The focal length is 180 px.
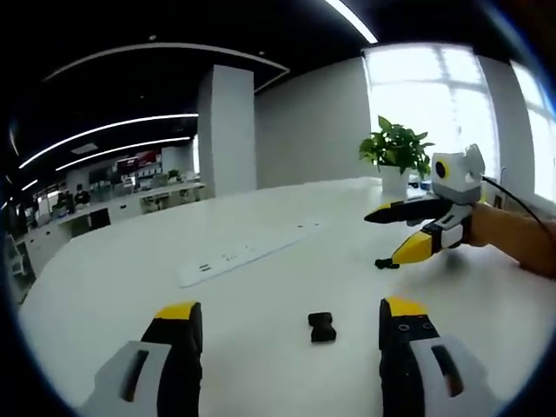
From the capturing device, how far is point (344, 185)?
40.84 inches

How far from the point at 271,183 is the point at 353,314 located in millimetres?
3506

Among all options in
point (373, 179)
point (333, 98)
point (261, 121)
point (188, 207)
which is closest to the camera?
point (188, 207)

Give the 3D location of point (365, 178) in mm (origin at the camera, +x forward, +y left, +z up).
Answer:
(1493, -691, 361)

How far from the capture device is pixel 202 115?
7.424ft

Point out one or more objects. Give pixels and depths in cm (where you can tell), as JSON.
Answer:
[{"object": "white worktop", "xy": [103, 286]}, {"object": "long white power strip", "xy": [247, 253], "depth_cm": 27.8}, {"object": "potted plant", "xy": [397, 160], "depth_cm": 63.1}]

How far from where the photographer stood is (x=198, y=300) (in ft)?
0.555

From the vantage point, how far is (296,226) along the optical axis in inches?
15.22

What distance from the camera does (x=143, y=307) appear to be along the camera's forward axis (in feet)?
0.463

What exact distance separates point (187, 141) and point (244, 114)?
347.9cm

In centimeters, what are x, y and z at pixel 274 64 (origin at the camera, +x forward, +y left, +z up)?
(214.5, 19.9, 244.3)

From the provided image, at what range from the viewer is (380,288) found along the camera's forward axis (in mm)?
175

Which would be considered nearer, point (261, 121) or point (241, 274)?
point (241, 274)

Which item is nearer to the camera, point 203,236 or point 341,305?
point 341,305

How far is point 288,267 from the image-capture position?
0.236m

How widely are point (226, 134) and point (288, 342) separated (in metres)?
2.652

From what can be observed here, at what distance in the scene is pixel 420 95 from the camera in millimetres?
1397

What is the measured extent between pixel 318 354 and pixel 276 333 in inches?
1.59
